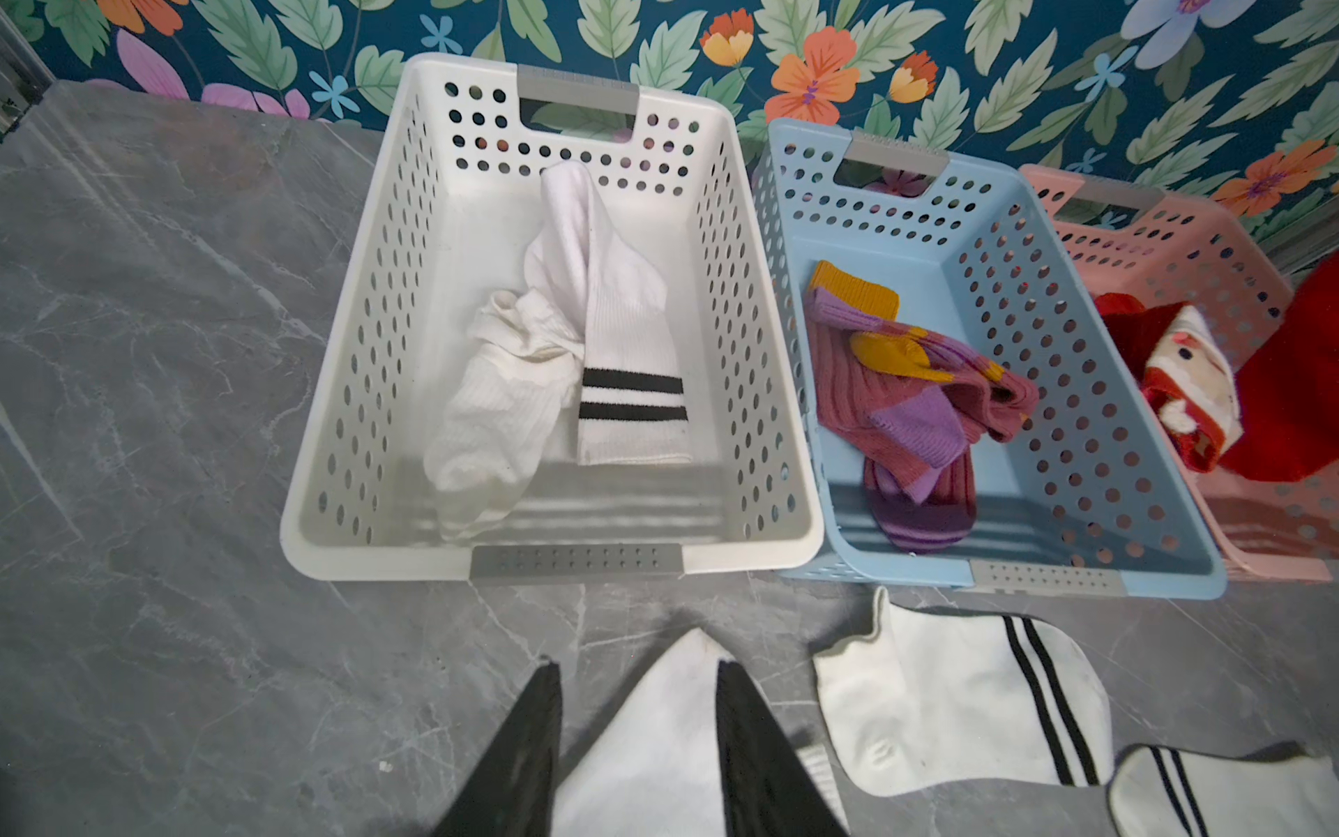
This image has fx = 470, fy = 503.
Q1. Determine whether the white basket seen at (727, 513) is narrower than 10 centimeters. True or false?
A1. False.

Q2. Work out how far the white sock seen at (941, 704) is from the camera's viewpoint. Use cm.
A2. Approximately 26.0 centimeters.

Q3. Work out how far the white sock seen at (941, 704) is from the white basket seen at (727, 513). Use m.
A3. Approximately 0.153 meters.

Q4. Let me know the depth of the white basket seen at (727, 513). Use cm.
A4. Approximately 27.8 centimeters.

